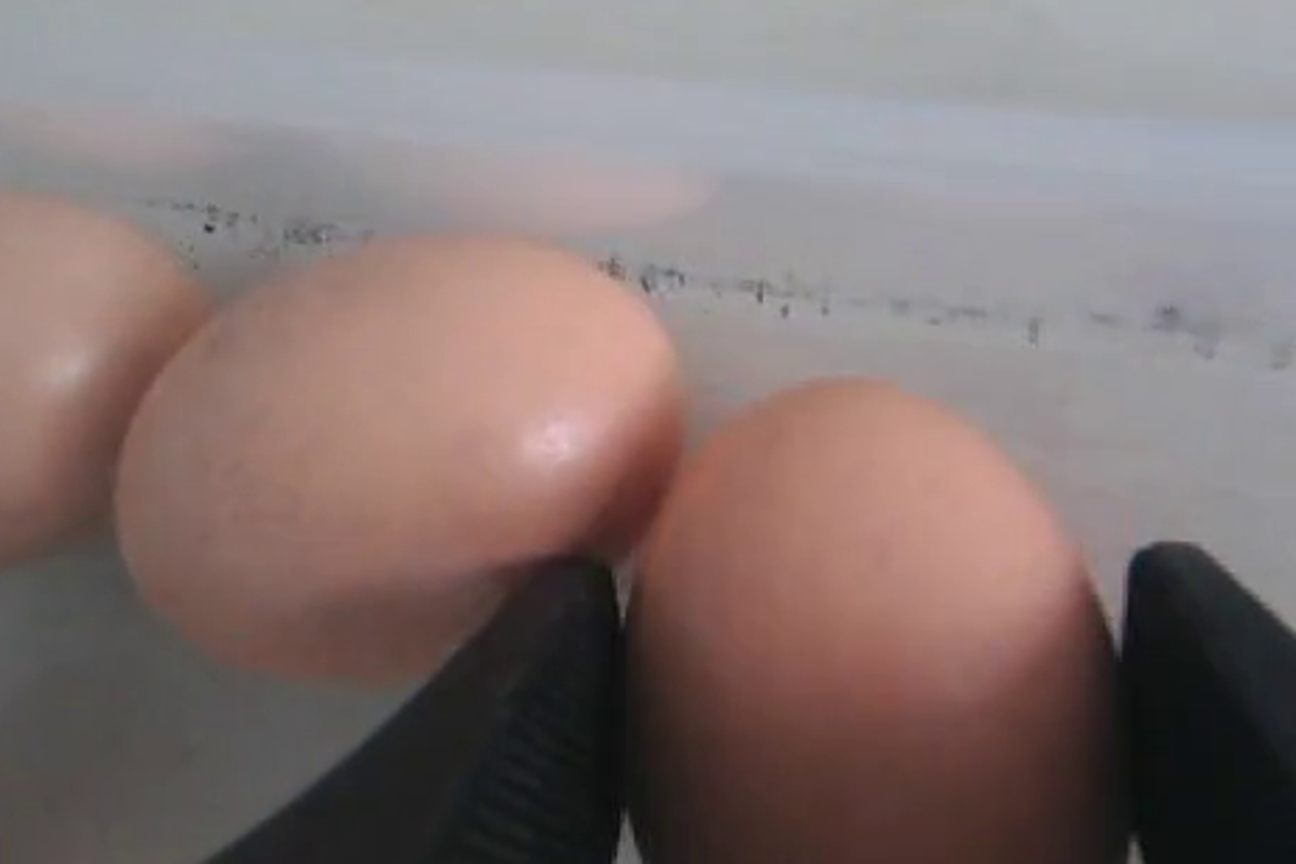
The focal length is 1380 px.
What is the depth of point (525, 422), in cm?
11.9
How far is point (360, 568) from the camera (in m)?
0.12
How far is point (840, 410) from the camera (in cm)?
11.7
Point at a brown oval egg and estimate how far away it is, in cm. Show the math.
Pixel: (876, 809)
Edges: (632, 690), (1112, 690)
Size in the image = 1112 − 632 = 480 px
Actual size ≈ 3.8 cm
Distance from the camera = focal length × actual size / size in the image = 1380 × 3.8 / 480 = 10.9 cm
